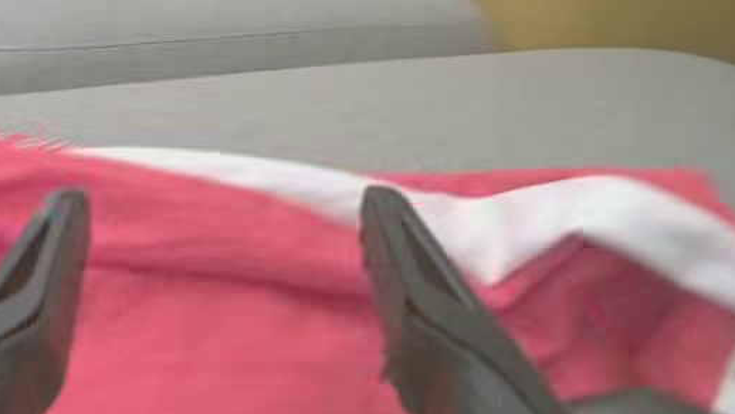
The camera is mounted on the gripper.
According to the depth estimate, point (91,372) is 15.8 cm from the camera.
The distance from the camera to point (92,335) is 16.6 cm.
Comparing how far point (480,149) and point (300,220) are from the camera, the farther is point (480,149).
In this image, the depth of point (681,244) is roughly 20.7 cm.
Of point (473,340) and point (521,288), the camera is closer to point (473,340).
